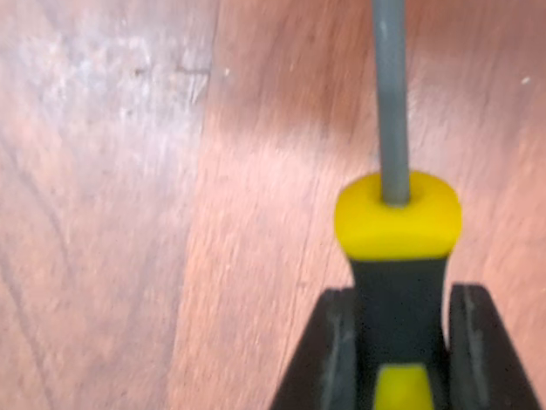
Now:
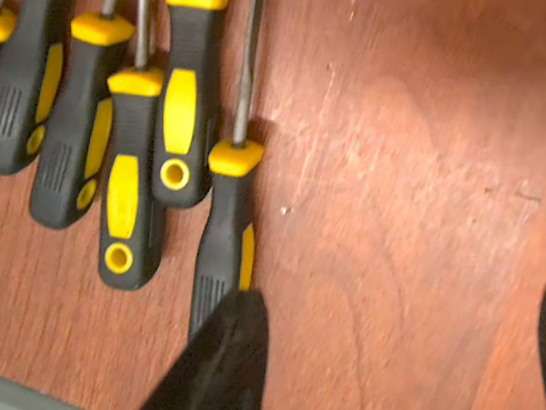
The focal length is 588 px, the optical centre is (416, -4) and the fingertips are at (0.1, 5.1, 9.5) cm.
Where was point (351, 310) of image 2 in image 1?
out of view
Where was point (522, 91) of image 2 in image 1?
out of view
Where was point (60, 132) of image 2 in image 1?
out of view
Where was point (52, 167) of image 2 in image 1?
out of view
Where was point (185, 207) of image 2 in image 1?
out of view
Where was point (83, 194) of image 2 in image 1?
out of view
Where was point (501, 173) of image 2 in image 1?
[151, 47]
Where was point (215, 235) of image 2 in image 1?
out of view
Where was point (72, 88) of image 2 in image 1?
out of view
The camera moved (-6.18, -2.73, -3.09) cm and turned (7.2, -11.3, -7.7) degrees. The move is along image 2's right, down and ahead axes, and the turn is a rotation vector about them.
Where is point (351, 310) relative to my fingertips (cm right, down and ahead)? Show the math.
Match in image 1: out of view, so can't triangulate
Depth ≈ 18.4 cm
Right of the camera ≈ -2.0 cm
Down from the camera ≈ 9.2 cm
Offset = (right, down, depth) − fingertips = (-2.0, 9.2, 18.4) − (0.1, 5.1, 9.5) = (-2.1, 4.1, 8.9) cm
Would the fingertips close on that exact spot? no
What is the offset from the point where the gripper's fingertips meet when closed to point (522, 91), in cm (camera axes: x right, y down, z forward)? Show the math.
Match in image 1: out of view, so can't triangulate
Depth ≈ 17.4 cm
Right of the camera ≈ 3.1 cm
Down from the camera ≈ 2.6 cm
Offset = (right, down, depth) − fingertips = (3.1, 2.6, 17.4) − (0.1, 5.1, 9.5) = (3.0, -2.5, 7.9) cm
Would the fingertips close on that exact spot? no
